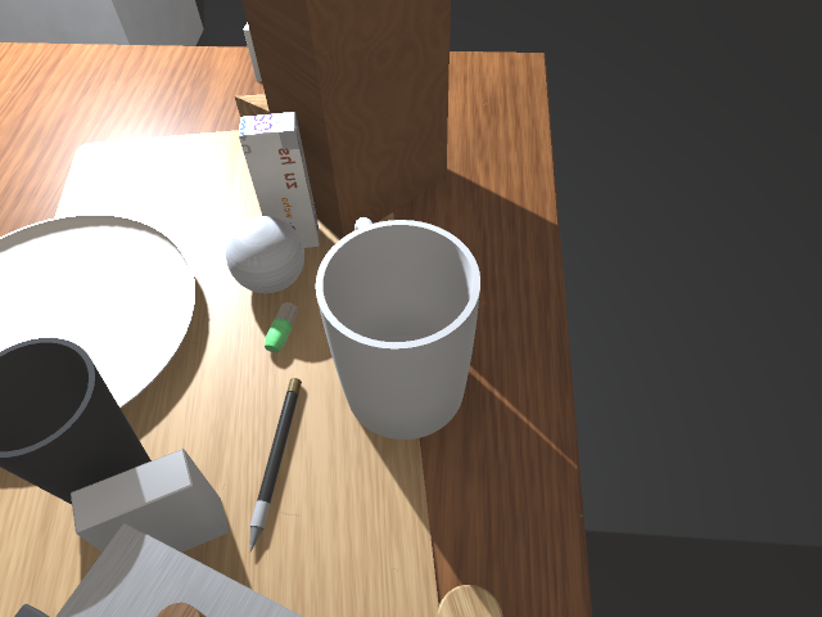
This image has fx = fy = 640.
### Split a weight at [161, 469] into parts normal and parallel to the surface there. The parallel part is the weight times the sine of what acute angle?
about 0 deg

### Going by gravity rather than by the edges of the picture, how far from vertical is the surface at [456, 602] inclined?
about 90 deg

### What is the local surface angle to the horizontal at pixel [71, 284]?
about 0 deg

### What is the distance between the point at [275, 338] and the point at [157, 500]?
about 15.3 cm

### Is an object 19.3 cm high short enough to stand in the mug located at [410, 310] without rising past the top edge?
no

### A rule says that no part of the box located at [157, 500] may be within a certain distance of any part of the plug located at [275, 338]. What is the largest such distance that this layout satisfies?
about 10.7 cm

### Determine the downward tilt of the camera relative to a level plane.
about 53 deg

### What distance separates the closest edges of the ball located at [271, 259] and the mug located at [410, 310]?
about 4.9 cm

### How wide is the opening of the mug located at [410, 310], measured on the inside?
about 8.1 cm

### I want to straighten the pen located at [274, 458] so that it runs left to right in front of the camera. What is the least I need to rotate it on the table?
about 83 deg

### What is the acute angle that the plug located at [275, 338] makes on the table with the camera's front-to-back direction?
about 16 deg

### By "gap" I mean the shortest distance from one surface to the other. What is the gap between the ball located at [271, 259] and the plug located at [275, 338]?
about 1.0 cm

